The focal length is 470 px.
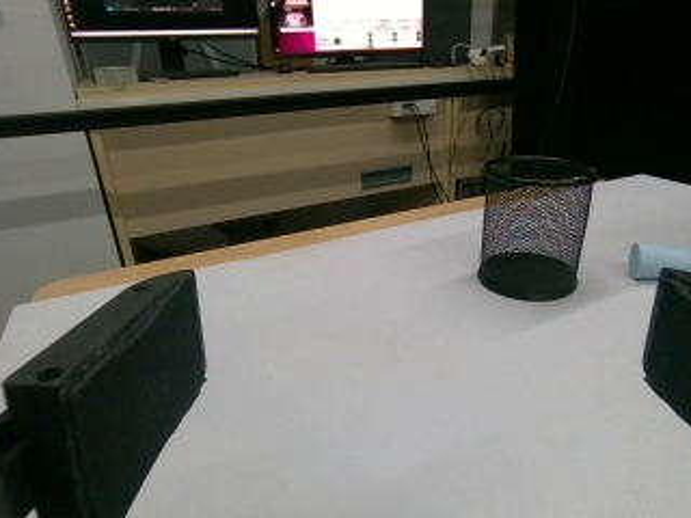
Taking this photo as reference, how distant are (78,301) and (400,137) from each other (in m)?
1.394

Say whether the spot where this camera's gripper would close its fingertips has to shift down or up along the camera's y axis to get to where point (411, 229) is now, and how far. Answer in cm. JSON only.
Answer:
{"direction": "up", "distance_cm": 4.0}

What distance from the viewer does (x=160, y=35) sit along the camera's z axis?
160.2 cm

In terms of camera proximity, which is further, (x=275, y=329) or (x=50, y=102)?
(x=50, y=102)

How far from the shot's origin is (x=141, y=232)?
1431 millimetres

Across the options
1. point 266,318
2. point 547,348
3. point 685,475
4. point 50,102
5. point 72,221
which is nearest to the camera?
point 685,475

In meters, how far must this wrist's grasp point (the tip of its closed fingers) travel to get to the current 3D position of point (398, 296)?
0.274

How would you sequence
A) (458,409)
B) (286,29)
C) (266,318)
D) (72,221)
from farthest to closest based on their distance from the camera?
(286,29), (72,221), (266,318), (458,409)

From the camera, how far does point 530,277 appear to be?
35.9 centimetres

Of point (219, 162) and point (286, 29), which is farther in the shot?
point (286, 29)

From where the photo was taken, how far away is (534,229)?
34.3 centimetres

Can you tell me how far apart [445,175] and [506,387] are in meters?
1.590

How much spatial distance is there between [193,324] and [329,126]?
59.59 inches

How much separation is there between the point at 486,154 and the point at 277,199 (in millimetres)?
857

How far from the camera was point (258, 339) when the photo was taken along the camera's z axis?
0.338 meters

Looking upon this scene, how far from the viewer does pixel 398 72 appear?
5.355 ft

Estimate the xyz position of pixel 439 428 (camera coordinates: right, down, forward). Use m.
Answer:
(0.050, 0.091, 0.248)

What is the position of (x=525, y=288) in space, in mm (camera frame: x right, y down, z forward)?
(143, 23, 363)

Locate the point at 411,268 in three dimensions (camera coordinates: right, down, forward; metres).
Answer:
(0.061, 0.009, 0.432)

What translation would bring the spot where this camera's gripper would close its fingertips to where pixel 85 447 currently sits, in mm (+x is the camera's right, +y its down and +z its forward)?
(-49, 16, -53)

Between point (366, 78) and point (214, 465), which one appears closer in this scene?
point (214, 465)

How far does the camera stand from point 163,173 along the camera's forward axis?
54.89 inches

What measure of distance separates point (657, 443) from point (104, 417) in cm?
26.0

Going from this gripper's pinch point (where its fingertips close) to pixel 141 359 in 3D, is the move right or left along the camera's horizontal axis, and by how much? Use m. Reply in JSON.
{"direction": "left", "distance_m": 0.047}

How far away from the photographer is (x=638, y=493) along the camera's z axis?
0.662 feet

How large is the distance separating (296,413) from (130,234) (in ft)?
4.325

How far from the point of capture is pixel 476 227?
1.707 feet
